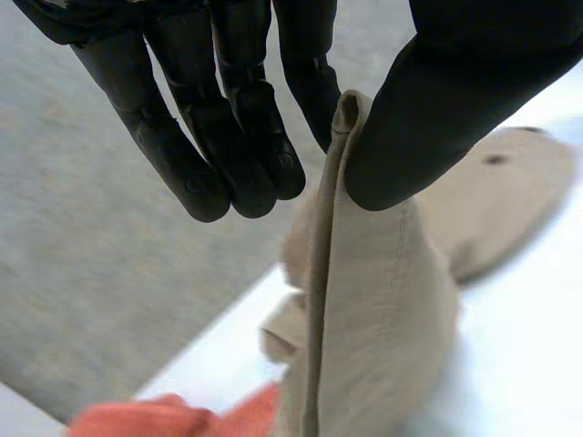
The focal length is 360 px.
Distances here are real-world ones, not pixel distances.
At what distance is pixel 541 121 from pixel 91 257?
0.68 m

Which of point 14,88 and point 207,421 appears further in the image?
point 14,88

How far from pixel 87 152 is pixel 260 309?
0.35m

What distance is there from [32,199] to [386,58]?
2.137 feet

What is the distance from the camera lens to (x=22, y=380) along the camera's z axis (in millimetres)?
542

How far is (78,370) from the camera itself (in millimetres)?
568

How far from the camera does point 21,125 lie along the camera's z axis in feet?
1.61

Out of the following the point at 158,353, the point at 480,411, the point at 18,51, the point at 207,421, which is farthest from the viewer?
the point at 158,353

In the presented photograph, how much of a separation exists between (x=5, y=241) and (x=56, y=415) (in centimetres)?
28.9

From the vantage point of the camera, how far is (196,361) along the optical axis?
55.1 cm

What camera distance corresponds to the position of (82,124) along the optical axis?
0.52 meters

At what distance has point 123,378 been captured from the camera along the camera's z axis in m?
0.59

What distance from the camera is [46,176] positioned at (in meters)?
0.51

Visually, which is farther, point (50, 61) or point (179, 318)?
point (179, 318)

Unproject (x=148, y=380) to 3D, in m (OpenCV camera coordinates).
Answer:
(-0.244, 0.271, 0.605)

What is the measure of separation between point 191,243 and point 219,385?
0.24 m

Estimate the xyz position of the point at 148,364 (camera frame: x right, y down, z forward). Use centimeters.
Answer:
(-24.5, 24.4, 60.4)

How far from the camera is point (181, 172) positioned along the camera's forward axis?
0.12 metres

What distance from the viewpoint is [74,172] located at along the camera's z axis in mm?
525

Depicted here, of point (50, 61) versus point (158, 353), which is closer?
point (50, 61)

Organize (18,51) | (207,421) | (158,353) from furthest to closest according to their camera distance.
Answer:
(158,353) → (18,51) → (207,421)

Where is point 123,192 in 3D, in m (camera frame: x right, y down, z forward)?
(-0.263, -0.045, 0.554)

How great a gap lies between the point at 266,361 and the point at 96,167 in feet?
1.24
